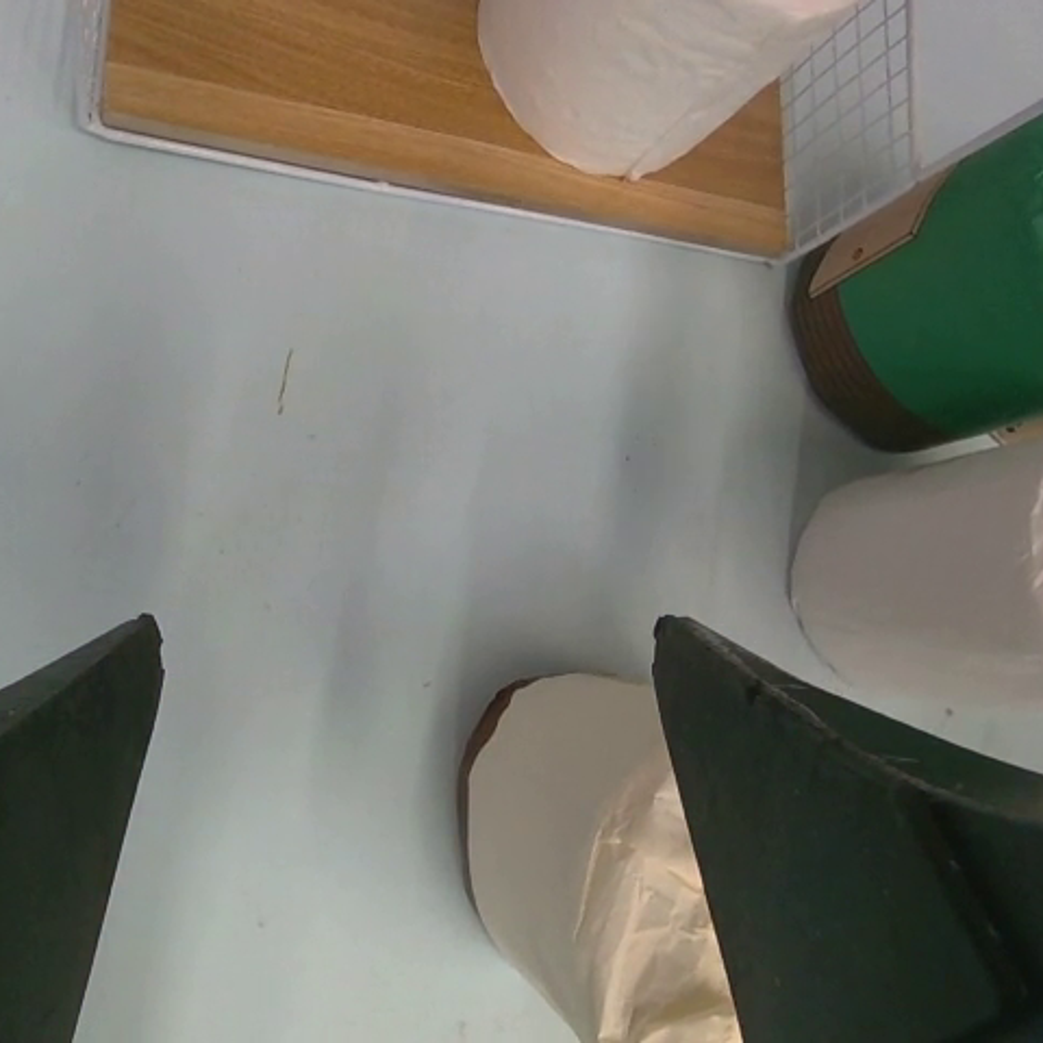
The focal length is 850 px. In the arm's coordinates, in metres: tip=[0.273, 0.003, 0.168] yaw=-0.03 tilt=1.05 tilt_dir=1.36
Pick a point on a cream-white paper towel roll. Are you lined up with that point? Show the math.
Cream-white paper towel roll: pixel (944, 576)
Spot straight below the gripper: (276, 641)
Offset right in the picture ≈ 0.229 m
Offset up in the picture ≈ 0.021 m
Picture right, in the arm's axes = (cos(yaw), sin(yaw)) = (cos(-0.03), sin(-0.03)) = (1.000, -0.030)
Picture up, in the arm's axes = (-sin(yaw), cos(yaw)) = (0.030, 1.000)
Move = offset right × picture right + offset up × picture up = 0.229 × (1.000, -0.030) + 0.021 × (0.030, 1.000) = (0.230, 0.014) m
New position = tip + move = (0.273, 0.003) + (0.230, 0.014) = (0.503, 0.017) m
Length of the move = √(0.230² + 0.014²) = 0.230 m
Lined up (within 0.02 m)? 0.230 ≥ 0.02, so no
